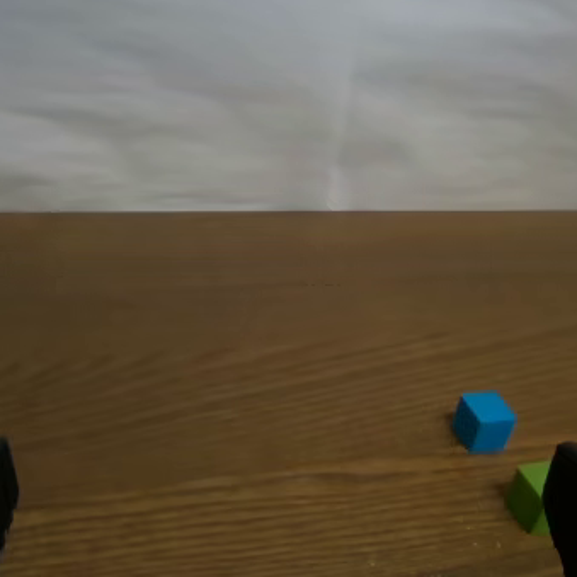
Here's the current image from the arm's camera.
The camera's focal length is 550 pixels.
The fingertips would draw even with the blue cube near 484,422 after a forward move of 20.5 cm.
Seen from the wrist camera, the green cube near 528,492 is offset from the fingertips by 13.4 cm right.
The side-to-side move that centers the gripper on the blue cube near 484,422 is 12.0 cm right.
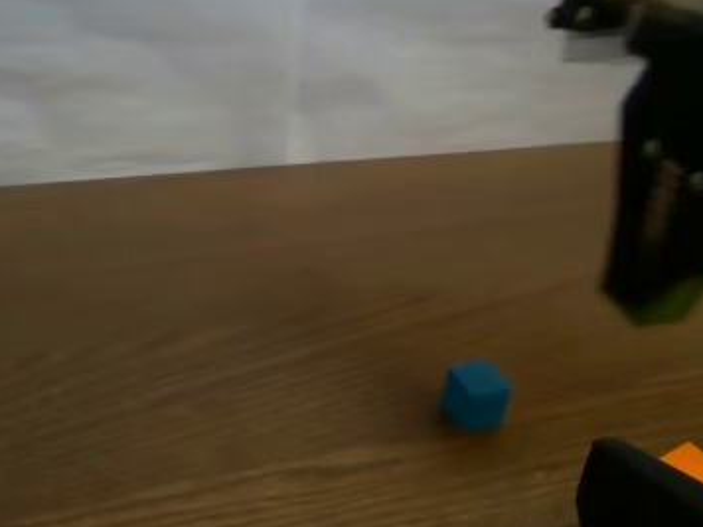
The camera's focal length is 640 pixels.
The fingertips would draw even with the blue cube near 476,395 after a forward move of 21.2 cm.
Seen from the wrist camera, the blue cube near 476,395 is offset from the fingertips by 10.3 cm right.
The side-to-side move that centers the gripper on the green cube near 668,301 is 15.4 cm right.
